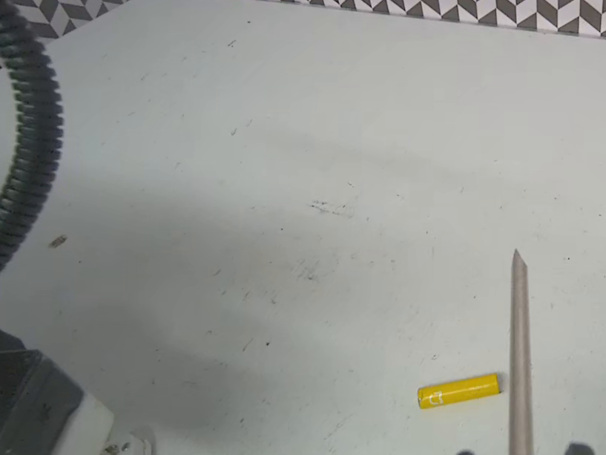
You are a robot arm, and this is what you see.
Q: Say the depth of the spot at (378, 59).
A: The spot at (378, 59) sits about 21.3 in away.
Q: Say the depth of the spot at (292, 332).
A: The spot at (292, 332) sits about 13.0 in away.
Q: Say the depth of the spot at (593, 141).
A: The spot at (593, 141) sits about 13.7 in away.
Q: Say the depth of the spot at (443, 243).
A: The spot at (443, 243) sits about 13.1 in away.
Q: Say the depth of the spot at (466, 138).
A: The spot at (466, 138) sits about 15.9 in away.
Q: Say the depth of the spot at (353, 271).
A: The spot at (353, 271) sits about 13.6 in away.
